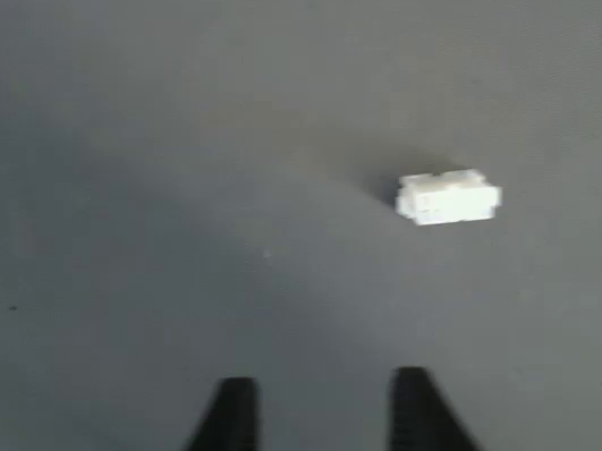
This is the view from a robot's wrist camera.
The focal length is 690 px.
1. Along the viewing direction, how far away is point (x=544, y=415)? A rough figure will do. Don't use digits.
two hundred fifty-eight millimetres
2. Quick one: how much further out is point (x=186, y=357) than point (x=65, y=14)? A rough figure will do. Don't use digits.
thirty-three millimetres
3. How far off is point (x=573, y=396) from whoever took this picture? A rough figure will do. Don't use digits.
two hundred fifty-six millimetres
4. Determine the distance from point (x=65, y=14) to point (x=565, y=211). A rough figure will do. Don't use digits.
one hundred seventy-three millimetres
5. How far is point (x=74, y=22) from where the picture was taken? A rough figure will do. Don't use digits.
two hundred twelve millimetres
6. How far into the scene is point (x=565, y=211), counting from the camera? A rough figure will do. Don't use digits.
two hundred thirty-six millimetres
